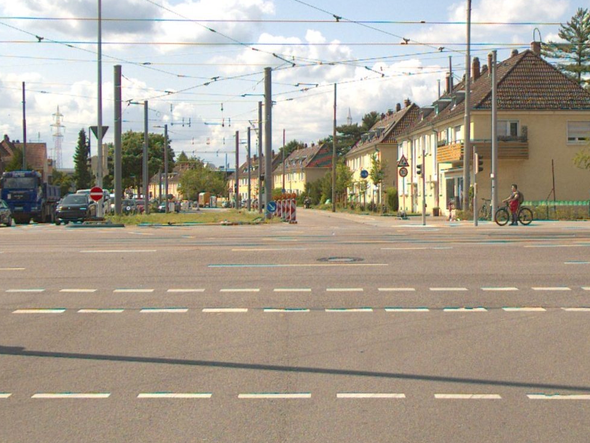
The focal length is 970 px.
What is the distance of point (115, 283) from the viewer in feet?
45.8

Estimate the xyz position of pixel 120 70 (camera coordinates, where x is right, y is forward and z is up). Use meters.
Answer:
(-10.02, 56.65, 8.32)

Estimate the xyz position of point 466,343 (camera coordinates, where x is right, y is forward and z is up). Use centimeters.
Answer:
(161, 910, -110)

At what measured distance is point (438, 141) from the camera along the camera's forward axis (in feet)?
226

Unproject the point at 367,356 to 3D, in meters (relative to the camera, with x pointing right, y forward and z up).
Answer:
(0.64, 8.53, -1.12)

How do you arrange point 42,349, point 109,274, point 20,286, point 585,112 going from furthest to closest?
point 585,112 → point 109,274 → point 20,286 → point 42,349

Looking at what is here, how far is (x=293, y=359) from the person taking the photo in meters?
8.34

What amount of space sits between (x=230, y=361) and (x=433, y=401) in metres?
2.13

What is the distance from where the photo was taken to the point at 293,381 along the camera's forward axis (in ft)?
24.5

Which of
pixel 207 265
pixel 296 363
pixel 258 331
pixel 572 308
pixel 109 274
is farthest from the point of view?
pixel 207 265

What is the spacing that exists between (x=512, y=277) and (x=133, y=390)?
26.9 ft

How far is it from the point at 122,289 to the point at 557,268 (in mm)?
6774

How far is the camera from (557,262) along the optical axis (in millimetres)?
16127

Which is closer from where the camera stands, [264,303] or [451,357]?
[451,357]

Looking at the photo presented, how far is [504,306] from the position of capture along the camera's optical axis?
449 inches

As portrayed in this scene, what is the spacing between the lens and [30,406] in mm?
6761

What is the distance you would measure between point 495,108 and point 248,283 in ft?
122

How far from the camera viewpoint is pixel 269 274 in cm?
1497

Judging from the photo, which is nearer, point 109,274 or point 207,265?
point 109,274

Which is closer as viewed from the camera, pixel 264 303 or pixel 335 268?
pixel 264 303

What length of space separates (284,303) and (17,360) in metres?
3.93

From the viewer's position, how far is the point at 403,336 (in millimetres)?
9442

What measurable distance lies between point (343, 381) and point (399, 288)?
5667 mm
